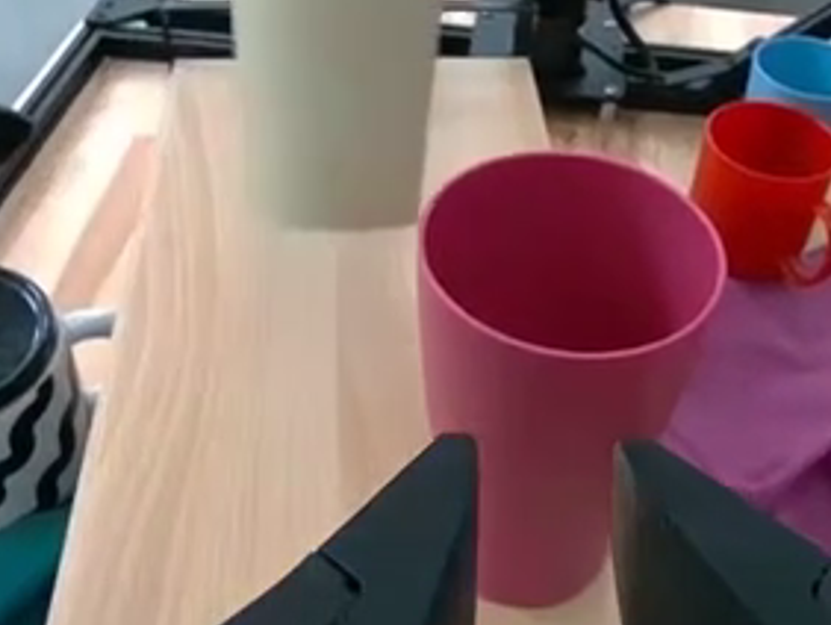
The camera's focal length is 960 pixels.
how long is the magenta cup at <561, 369> actually, not in the image
Give it in centimeters. Just the number. Answer: 13.5
How wide is the magenta cup at <561, 369> from the gripper's point of view, in centimeters? Just the number. Answer: 6.6
How much distance separates the camera from the magenta cup at <561, 369>, in centimeters? Just the number. Answer: 21.7
